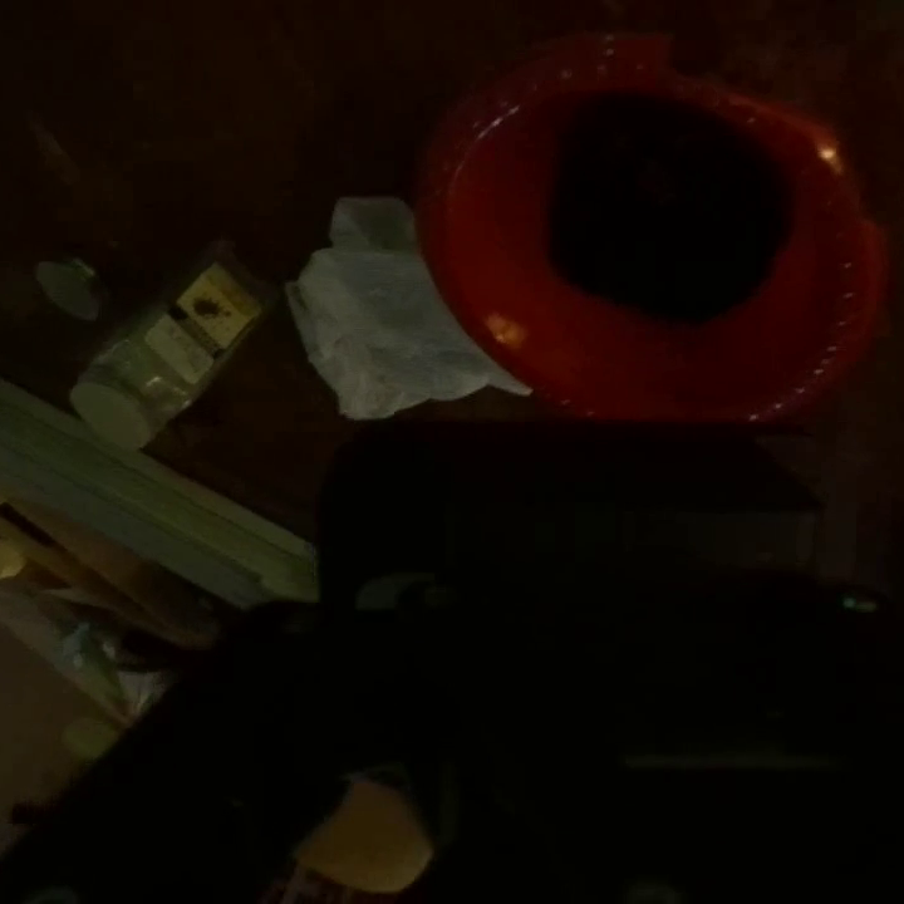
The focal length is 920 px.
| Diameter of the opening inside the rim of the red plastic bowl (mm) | 131 |
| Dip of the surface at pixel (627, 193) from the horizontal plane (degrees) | 3 |
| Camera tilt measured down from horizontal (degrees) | 34 |
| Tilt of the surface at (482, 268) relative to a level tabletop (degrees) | 62 |
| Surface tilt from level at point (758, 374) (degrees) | 53 |
